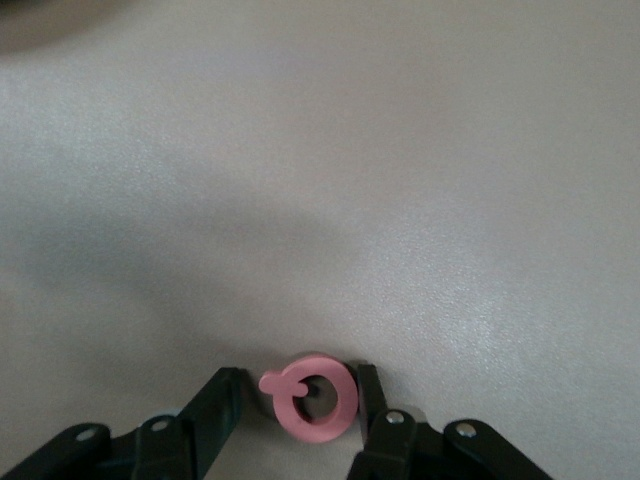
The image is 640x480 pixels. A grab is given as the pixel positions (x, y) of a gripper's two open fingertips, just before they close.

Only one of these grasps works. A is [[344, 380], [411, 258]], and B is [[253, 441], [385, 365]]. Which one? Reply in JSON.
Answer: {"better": "B", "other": "finger_hits_object"}

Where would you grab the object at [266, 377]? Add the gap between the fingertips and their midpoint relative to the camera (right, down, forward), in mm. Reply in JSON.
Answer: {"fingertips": [[232, 399], [380, 392]], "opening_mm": 58, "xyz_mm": [-6, 61, 152]}

